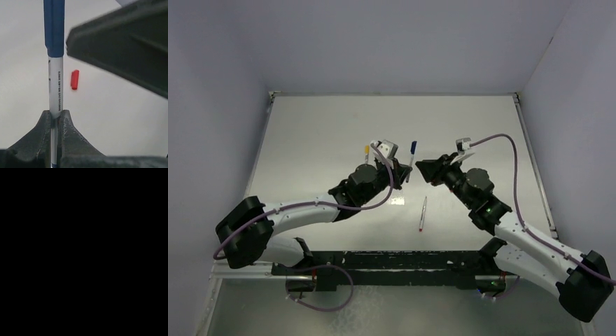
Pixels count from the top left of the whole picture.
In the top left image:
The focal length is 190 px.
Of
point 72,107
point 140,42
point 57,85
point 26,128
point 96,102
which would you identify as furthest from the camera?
point 96,102

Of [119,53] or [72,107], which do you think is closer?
[119,53]

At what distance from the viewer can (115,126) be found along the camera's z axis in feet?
1.231

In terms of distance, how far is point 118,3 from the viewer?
59.5 cm

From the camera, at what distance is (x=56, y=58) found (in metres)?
0.120

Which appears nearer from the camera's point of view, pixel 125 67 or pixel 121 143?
pixel 125 67

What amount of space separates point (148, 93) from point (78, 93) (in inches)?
7.11

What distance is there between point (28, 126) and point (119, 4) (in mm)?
469

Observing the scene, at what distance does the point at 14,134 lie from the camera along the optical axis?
11.30 inches

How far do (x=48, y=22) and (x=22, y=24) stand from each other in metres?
0.319

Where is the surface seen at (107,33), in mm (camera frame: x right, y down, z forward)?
(12, -27, 104)

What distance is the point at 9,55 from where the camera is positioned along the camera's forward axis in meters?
0.347

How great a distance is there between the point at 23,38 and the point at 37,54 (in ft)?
0.147

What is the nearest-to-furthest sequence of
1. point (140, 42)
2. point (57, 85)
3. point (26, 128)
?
point (140, 42) < point (57, 85) < point (26, 128)

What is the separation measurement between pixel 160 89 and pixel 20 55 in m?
0.297

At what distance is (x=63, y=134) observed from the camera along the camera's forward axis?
3.79 inches

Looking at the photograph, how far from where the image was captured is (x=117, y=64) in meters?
0.111

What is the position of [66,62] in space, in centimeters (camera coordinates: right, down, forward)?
(-3.7, -4.4, 39.6)

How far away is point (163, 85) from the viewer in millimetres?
116

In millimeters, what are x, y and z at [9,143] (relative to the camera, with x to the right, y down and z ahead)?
(-111, 88, 278)

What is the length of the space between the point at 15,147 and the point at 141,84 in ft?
0.254

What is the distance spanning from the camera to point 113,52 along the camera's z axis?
0.108 metres

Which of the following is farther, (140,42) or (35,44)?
(35,44)
